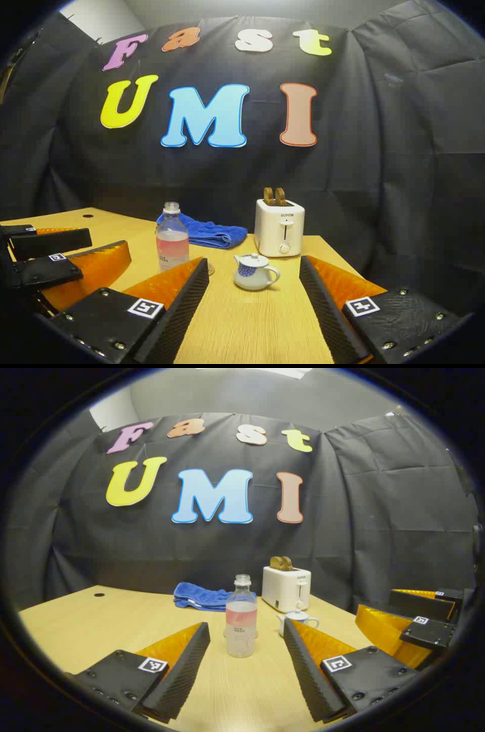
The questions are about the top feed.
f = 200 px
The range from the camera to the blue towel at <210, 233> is 0.62 meters.
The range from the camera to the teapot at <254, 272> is 0.33 meters.
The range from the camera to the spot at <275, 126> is 0.72 meters.
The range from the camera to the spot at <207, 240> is 0.57 meters.
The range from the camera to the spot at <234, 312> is 0.26 meters.
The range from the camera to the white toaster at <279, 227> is 0.49 meters.
